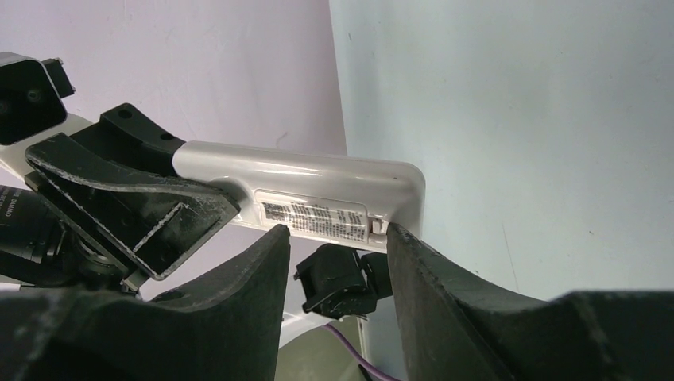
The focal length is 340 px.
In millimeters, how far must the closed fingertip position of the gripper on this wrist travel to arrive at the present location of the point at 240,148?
65

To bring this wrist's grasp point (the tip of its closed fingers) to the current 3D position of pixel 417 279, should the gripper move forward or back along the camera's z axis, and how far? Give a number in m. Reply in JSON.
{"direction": "back", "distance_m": 0.057}

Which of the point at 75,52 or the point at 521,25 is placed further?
the point at 75,52

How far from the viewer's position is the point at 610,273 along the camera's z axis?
204 mm

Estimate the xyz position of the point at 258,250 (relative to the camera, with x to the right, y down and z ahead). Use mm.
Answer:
(-26, 19, 109)

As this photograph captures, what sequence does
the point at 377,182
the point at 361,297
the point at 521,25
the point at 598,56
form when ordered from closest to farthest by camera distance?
the point at 377,182, the point at 598,56, the point at 521,25, the point at 361,297

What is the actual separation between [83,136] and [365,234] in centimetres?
18.4

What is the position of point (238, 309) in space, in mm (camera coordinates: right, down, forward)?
(-22, 25, 73)

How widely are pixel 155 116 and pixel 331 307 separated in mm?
468

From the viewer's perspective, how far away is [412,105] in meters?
0.391

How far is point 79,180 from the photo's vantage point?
0.583 feet

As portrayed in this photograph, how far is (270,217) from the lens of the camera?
0.552ft

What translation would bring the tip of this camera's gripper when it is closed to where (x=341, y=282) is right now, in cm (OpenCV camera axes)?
(0.2, 9.0, 25.2)

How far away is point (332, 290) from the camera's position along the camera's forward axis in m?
0.399

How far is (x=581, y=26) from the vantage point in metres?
0.191

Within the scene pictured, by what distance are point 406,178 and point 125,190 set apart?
0.142 m

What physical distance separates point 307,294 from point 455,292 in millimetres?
368

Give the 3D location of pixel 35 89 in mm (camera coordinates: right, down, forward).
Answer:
(-180, -61, 200)

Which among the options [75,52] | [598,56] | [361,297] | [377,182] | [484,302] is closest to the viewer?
[484,302]

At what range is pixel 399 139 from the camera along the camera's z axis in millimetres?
441

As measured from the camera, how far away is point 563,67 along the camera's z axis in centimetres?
20.6

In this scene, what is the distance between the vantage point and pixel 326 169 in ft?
0.484

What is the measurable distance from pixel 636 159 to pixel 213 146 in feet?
0.720

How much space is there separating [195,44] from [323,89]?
24.6 cm

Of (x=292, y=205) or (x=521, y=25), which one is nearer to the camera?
(x=292, y=205)

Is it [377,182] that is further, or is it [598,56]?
[598,56]

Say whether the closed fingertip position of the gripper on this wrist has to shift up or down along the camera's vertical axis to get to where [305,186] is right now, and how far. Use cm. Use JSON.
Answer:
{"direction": "up", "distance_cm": 2.0}
